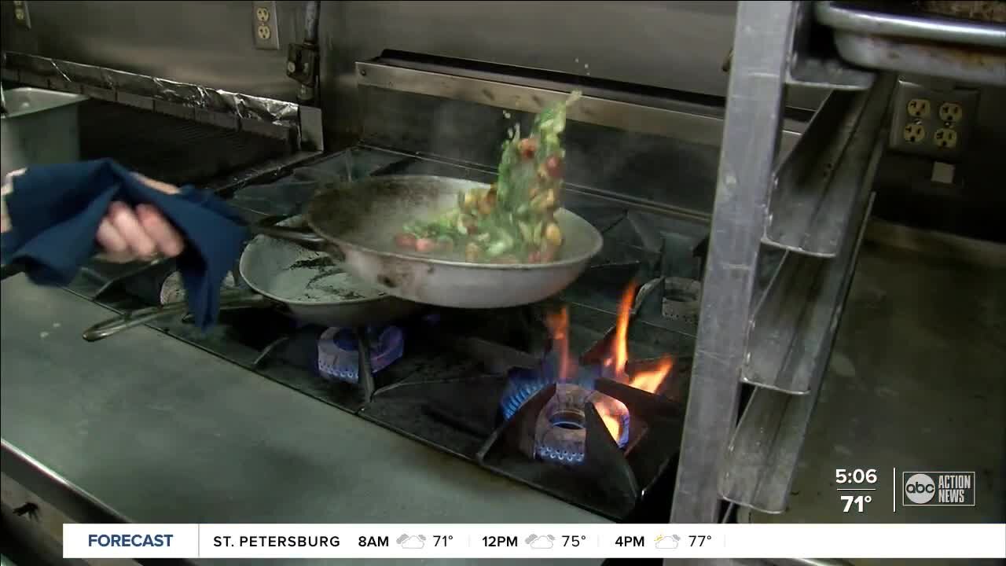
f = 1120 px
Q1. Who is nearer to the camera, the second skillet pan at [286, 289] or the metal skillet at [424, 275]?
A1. the metal skillet

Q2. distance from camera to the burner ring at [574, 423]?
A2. 1.16 meters

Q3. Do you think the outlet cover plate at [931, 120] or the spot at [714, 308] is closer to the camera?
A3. the spot at [714, 308]

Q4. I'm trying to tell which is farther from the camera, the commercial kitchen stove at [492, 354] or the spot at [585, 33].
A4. the spot at [585, 33]

